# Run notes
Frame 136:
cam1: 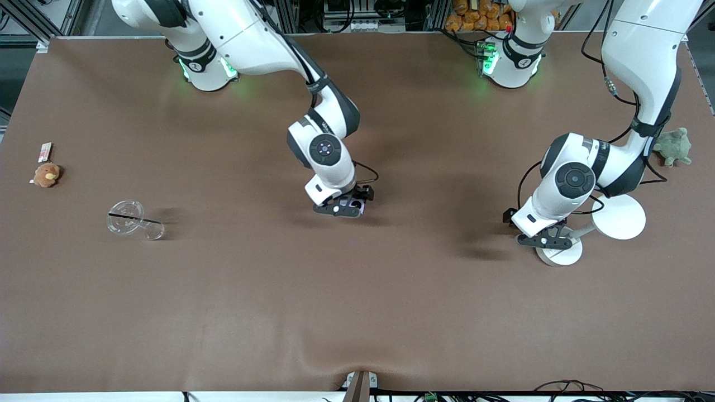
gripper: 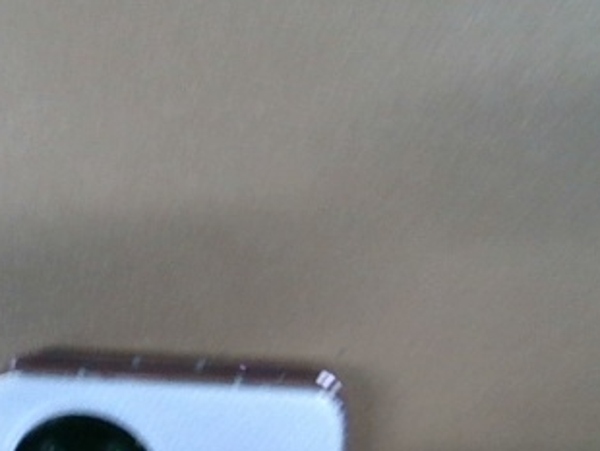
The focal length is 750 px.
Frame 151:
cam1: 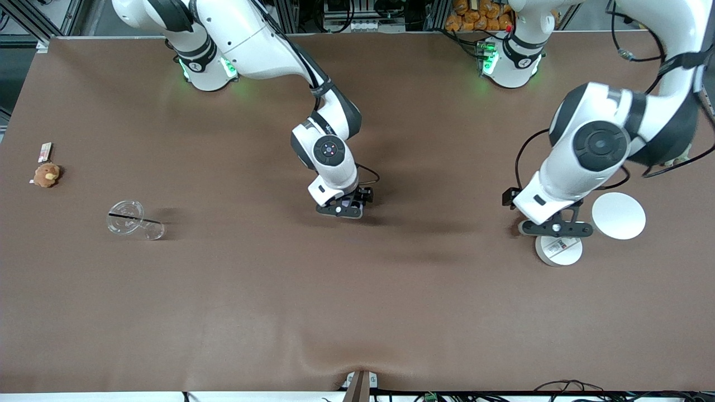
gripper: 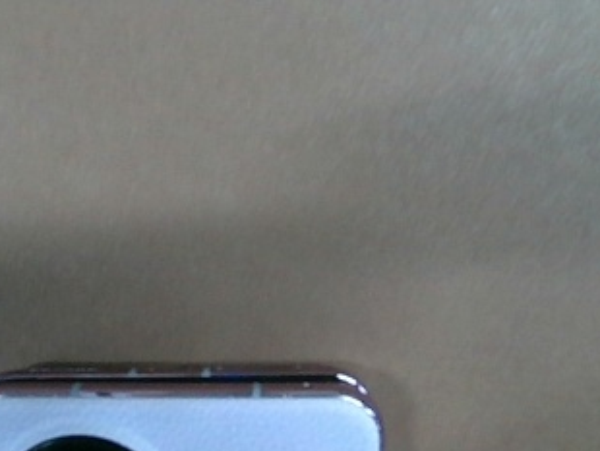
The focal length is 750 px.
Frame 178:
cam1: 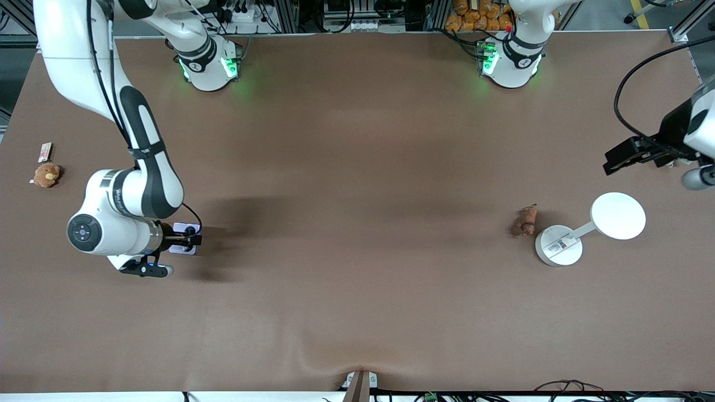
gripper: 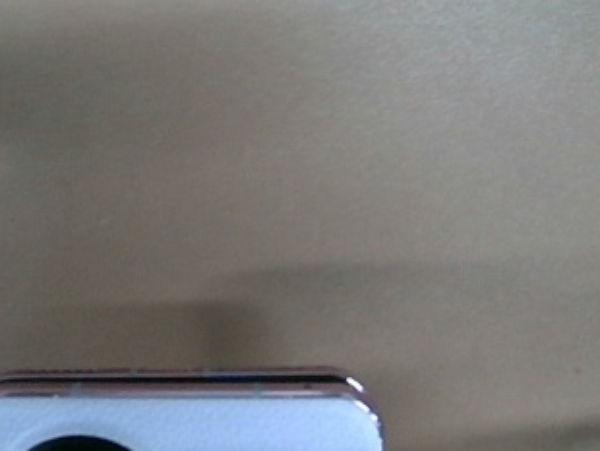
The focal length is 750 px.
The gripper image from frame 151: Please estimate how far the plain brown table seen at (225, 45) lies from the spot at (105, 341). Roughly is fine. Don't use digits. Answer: six centimetres
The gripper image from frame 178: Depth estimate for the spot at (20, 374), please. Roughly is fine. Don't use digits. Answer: thirteen centimetres
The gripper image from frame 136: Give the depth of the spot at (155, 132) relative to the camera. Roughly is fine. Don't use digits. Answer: sixteen centimetres
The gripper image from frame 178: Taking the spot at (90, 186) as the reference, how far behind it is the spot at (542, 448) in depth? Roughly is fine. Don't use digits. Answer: three centimetres
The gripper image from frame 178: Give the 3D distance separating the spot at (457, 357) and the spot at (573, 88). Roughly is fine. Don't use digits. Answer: seven centimetres
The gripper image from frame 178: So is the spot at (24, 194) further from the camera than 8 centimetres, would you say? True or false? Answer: true
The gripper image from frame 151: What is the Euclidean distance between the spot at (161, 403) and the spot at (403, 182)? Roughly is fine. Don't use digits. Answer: six centimetres
